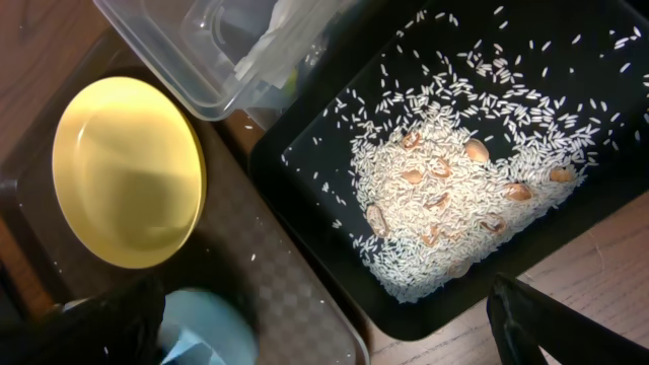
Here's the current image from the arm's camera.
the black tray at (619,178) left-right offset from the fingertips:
right: 192 millimeters
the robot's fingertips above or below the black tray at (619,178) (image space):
below
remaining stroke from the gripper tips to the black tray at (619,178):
122 millimeters
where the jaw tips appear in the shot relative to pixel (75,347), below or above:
above
